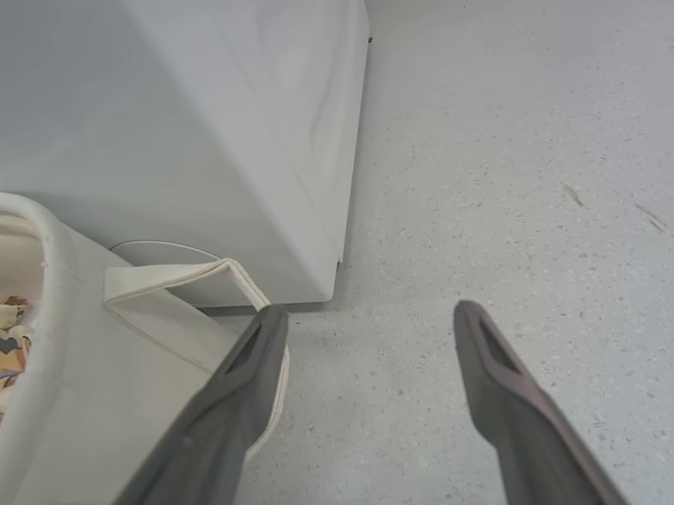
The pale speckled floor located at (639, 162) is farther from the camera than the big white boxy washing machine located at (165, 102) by 182 mm.
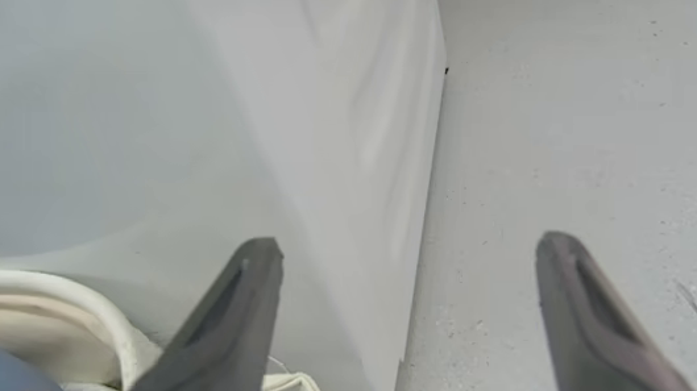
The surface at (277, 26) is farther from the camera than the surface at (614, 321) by 204 mm.
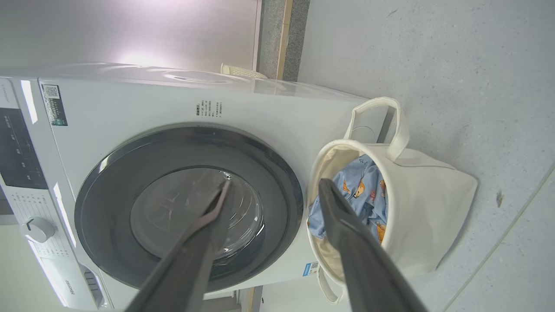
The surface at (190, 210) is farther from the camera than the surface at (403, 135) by 182 mm.
